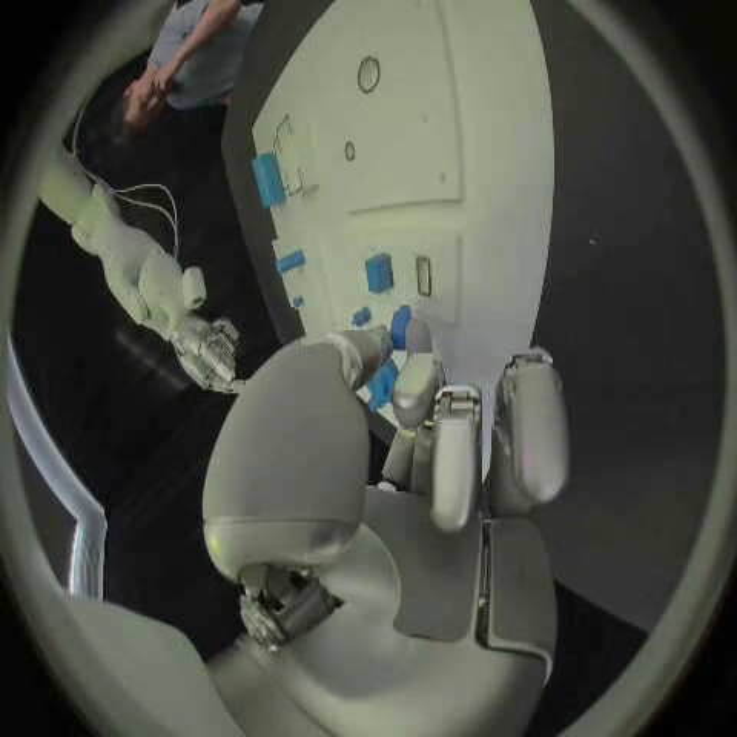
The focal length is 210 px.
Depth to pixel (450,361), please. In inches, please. 6.6 in.
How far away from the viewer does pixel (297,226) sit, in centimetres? 24.2 cm.
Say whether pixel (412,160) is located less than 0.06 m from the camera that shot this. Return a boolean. False
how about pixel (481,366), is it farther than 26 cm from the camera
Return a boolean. False
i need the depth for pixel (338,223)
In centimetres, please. 18.6 cm.
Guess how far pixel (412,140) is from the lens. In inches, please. 3.9 in.
